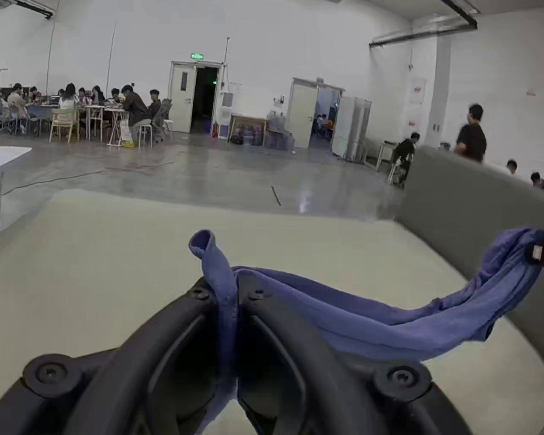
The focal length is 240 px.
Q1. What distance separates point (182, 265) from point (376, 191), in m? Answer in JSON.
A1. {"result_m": 4.22}

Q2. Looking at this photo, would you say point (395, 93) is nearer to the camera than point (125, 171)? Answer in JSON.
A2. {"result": false}

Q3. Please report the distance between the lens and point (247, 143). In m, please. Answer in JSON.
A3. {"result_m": 6.27}

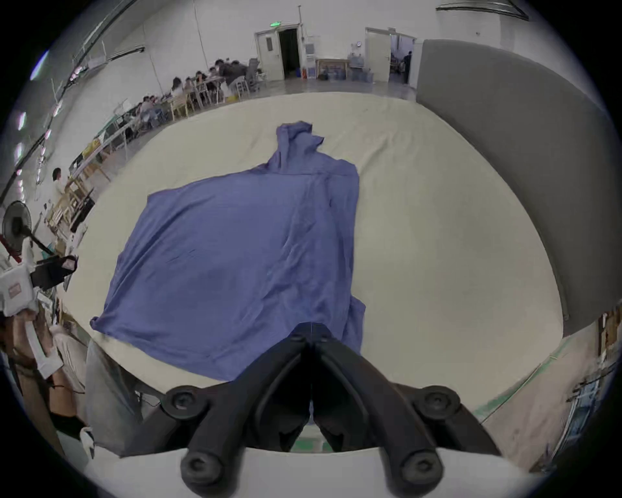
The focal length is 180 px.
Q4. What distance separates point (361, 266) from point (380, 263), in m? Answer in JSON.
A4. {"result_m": 0.03}

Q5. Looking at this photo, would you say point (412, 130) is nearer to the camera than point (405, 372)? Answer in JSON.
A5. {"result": false}

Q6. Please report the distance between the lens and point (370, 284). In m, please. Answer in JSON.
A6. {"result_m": 0.25}

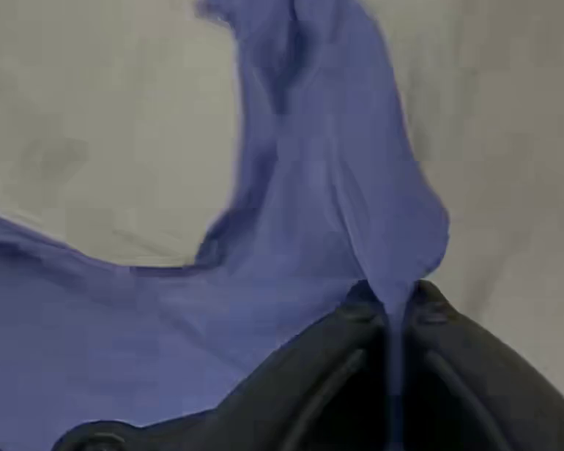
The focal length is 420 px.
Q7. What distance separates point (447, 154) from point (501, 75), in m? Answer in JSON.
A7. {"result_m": 0.07}

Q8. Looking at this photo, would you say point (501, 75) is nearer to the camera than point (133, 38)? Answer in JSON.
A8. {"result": true}

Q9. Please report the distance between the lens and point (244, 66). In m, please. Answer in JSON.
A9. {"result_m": 0.27}

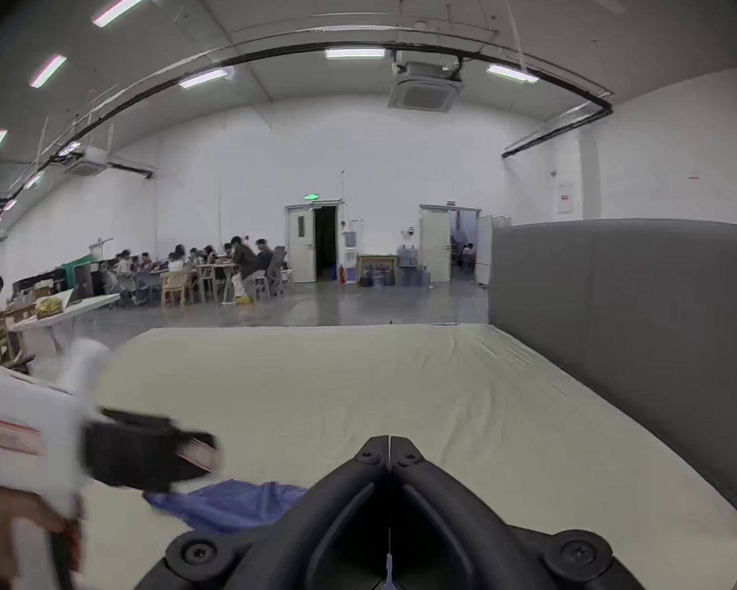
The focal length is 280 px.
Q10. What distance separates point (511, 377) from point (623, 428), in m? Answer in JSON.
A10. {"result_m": 0.38}

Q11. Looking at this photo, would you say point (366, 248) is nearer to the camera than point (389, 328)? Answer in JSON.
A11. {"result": false}

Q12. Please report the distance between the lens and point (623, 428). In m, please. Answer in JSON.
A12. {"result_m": 0.41}

